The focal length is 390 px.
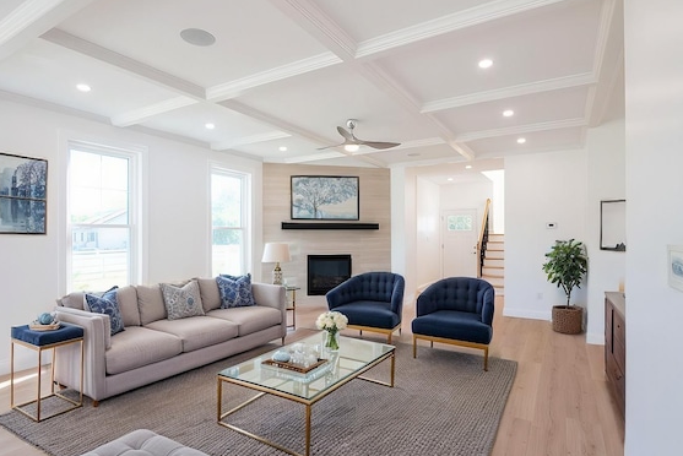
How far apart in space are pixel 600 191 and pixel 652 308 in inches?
155

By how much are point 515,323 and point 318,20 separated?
526 cm

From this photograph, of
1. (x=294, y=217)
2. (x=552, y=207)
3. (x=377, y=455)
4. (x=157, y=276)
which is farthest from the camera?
(x=294, y=217)

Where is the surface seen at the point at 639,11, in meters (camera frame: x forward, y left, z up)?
(1.69, -1.29, 0.93)

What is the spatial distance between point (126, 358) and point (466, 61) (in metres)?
3.67

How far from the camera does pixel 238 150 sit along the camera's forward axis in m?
6.21

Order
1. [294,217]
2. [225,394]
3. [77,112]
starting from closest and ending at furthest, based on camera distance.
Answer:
1. [225,394]
2. [77,112]
3. [294,217]

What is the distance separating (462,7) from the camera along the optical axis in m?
2.41

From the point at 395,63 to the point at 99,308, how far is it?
11.0 feet

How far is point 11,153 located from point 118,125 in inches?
43.4

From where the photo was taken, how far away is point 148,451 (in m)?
1.86

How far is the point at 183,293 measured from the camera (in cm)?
432

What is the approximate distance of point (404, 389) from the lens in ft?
11.1

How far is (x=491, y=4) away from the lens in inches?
92.8

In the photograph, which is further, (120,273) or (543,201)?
(543,201)

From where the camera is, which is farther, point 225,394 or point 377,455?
point 225,394

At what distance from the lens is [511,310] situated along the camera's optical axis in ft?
20.8

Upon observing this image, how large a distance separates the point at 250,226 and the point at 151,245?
1861mm

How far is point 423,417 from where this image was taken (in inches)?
113

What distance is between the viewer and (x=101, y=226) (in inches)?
180

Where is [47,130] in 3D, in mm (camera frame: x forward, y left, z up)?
(4029, 3070, 1016)

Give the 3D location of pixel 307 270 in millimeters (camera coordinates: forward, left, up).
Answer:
(7151, 636, -784)

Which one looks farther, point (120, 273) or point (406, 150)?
point (406, 150)
